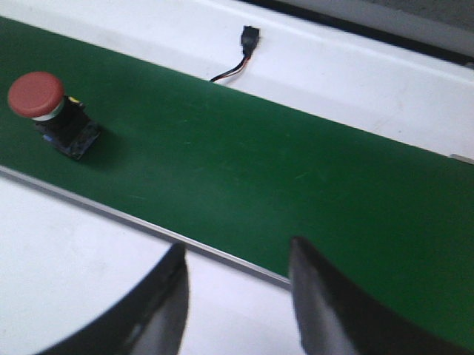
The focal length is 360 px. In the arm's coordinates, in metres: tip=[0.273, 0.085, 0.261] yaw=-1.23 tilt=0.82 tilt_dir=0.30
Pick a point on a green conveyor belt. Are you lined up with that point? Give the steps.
Green conveyor belt: at (239, 171)
Spot straight below the gripper: (235, 322)
Error right in the picture ≈ 0.004 m
Error up in the picture ≈ 0.114 m
Picture right, in the arm's axes = (cos(yaw), sin(yaw)) = (cos(-1.23), sin(-1.23)) = (0.334, -0.942)
Picture up, in the arm's axes = (-sin(yaw), cos(yaw)) = (0.942, 0.334)
Move = error right × picture right + error up × picture up = 0.004 × (0.334, -0.942) + 0.114 × (0.942, 0.334) = (0.109, 0.034) m
Goal = tip + move = (0.273, 0.085) + (0.109, 0.034) = (0.382, 0.119) m
Distance to move = √(0.109² + 0.034²) = 0.114 m
Lined up (within 0.02 m)? 0.114 ≥ 0.02, so no
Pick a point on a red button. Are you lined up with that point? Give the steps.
Red button: at (37, 92)
Spot straight below the gripper: (235, 322)
Error right in the picture ≈ -0.131 m
Error up in the picture ≈ 0.132 m
Picture right, in the arm's axes = (cos(yaw), sin(yaw)) = (cos(-1.23), sin(-1.23)) = (0.334, -0.942)
Picture up, in the arm's axes = (-sin(yaw), cos(yaw)) = (0.942, 0.334)
Move = error right × picture right + error up × picture up = -0.131 × (0.334, -0.942) + 0.132 × (0.942, 0.334) = (0.081, 0.167) m
Goal = tip + move = (0.273, 0.085) + (0.081, 0.167) = (0.354, 0.252) m
Distance to move = √(0.081² + 0.167²) = 0.186 m
Lined up (within 0.02 m)? 0.186 ≥ 0.02, so no
